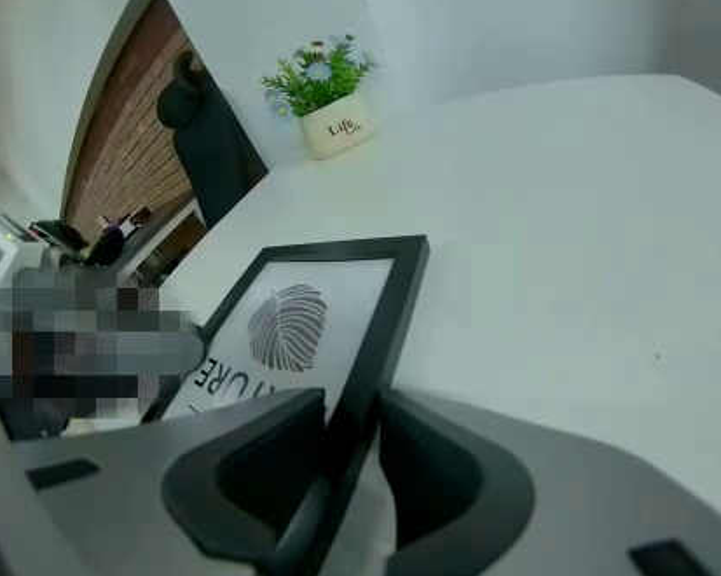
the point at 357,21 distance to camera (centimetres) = 31.6
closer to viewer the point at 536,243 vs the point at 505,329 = point at 505,329
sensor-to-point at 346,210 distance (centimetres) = 24.8
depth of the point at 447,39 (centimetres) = 31.0
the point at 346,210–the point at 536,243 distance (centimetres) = 17.0
